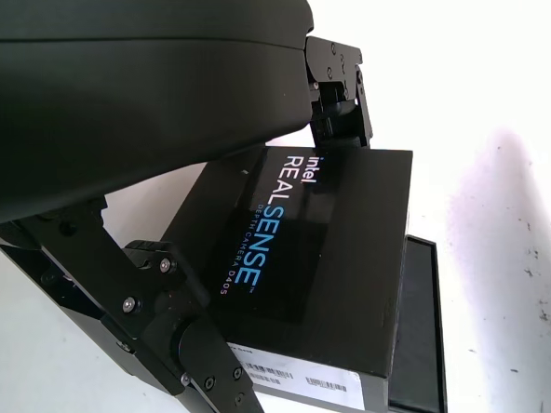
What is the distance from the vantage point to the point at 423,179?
0.916 ft

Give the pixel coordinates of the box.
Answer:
[420,342]

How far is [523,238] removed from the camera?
10.58 inches

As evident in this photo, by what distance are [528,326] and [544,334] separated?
0.011 meters

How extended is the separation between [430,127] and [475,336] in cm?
17.6

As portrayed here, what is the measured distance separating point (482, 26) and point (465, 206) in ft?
0.966

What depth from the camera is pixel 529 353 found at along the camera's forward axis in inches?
8.66

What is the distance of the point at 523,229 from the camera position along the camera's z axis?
0.274m

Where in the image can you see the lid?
(308, 265)

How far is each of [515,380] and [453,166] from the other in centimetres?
15.9

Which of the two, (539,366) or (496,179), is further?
(496,179)

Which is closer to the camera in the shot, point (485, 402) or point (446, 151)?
point (485, 402)

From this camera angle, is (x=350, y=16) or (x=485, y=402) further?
(x=350, y=16)

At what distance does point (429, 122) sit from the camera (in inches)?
12.52

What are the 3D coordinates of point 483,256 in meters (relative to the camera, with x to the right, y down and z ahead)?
(0.146, 0.035, 0.252)

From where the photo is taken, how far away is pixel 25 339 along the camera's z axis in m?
0.169

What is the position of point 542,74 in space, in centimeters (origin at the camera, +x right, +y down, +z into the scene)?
(30.1, -14.9, 40.4)

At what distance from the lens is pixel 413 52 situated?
0.374 meters

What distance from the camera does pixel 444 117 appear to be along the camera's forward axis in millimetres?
326
